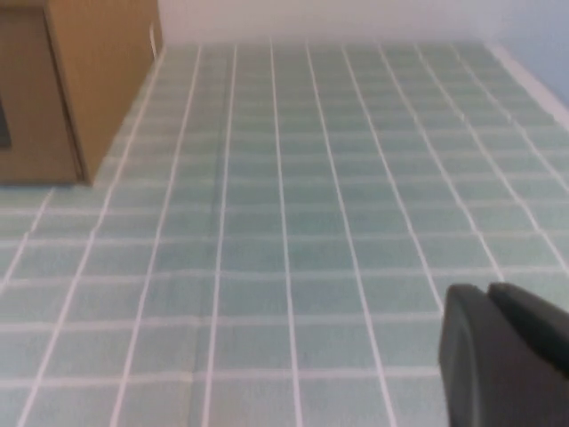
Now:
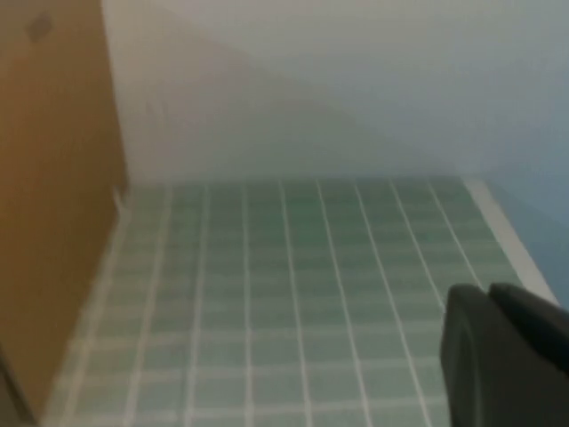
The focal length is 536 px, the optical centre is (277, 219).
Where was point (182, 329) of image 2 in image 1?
[211, 120]
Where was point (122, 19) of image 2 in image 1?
out of view
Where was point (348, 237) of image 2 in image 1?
[372, 75]
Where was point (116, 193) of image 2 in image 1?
[152, 37]
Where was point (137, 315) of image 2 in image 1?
[169, 112]
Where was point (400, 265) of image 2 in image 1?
[422, 89]
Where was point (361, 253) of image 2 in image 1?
[384, 83]
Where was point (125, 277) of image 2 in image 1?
[159, 94]
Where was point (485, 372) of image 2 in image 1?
on the gripper
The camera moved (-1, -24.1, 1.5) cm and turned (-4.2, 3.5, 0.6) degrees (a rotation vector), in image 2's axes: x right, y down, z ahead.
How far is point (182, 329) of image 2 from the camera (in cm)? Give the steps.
Same point in image 1: (211, 120)
Lens distortion: small
Without the rotation = (211, 120) rotated by (4.2, -3.5, -0.6) degrees = (175, 78)
Shift in y = 78 - 329 = -251 px
Pixels from centre = 78 - 219 = -141 px
Depth = (focal length * move down - pixels from centre * move ahead) / shift = (536 * (-24.1) - (-141) * 1.5) / (-251) = (-12917.6 - (-211.5)) / (-251) = -12706.1 / (-251) = 50.6 cm
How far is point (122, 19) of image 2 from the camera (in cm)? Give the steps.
Same point in image 1: out of view, so can't triangulate
Estimated depth ≈ 57.1 cm
